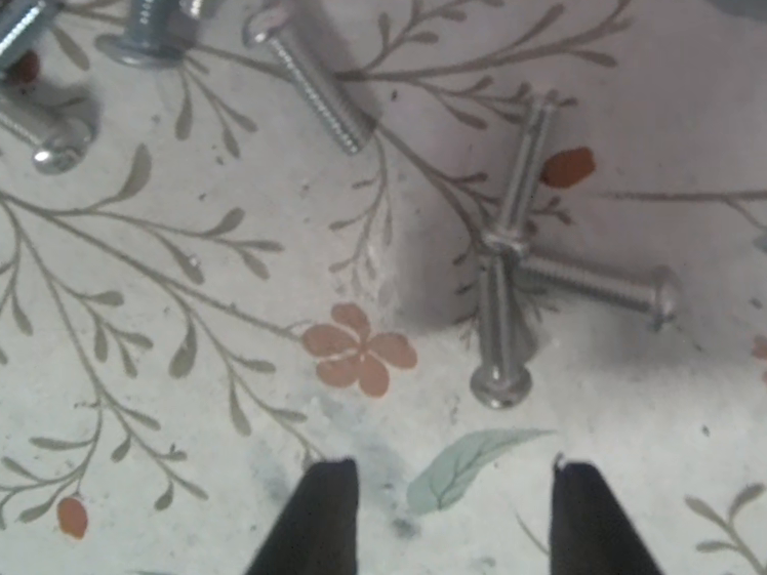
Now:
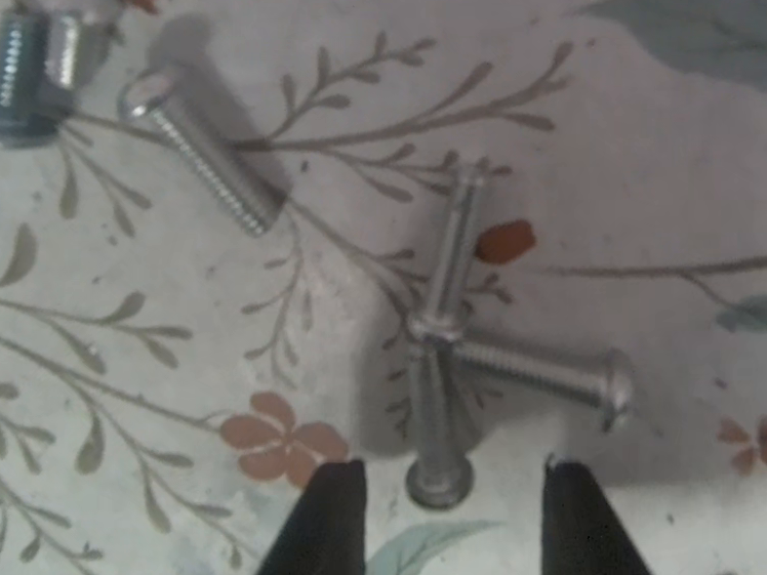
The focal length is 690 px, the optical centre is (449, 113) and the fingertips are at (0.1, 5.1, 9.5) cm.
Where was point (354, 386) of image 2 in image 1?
[426, 298]
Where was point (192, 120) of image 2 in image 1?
[301, 49]
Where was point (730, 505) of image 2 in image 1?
[761, 418]
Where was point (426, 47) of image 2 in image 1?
out of view
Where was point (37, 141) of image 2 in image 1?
[164, 66]
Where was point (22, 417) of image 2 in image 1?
[124, 323]
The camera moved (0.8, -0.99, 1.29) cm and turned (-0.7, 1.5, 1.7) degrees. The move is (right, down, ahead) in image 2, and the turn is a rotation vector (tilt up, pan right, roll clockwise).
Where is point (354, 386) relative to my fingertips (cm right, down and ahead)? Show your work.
Same point in image 1: (426, 298)
Lens distortion: small
With the camera's turn undone = (426, 298) rotated by (0.7, -1.5, -1.7) degrees = (413, 290)
Disparity in y = 290 - 386 = -96 px
Pixels from centre = 290 - 113 = 177 px
Depth = (focal length * move down - pixels from centre * move ahead) / disparity = (690 * (-0.99) - 177 * 1.29) / (-96) = (-683.1 - 228.33) / (-96) = -911.43 / (-96) = 9.5 cm
Right of the camera ≈ -1.3 cm
Down from the camera ≈ 3.5 cm
Offset = (right, down, depth) - fingertips = (-1.3, 3.5, 9.5) - (0.1, 5.1, 9.5) = (-1.4, -1.6, 0.0) cm
Would closing now pinch that exact spot? maybe
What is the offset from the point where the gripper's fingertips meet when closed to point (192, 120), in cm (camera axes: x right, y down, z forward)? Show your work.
Same point in image 1: (301, 49)
Lens distortion: small
With the camera's turn undone = (301, 49) rotated by (0.7, -1.5, -1.7) degrees = (280, 45)
Disparity in x = 280 - 192 = 88 px
Pixels from centre = 280 - 449 = -169 px
Depth = (focal length * move right - pixels from centre * move ahead) / disparity = (690 * 0.8 - (-169) * 1.29) / 88 = (552 - (-218.01)) / 88 = 770.01 / 88 = 8.8 cm
Right of the camera = (x - centre x) * depth / focal length = (192 - 449) * 8.8 / 690 = -3.3 cm
Down from the camera = (y - centre y) * depth / focal length = (120 - 113) * 8.8 / 690 = 0.1 cm
Offset = (right, down, depth) - fingertips = (-3.3, 0.1, 8.8) - (0.1, 5.1, 9.5) = (-3.4, -5.0, -0.7) cm
Would closing now pinch that exact spot? no
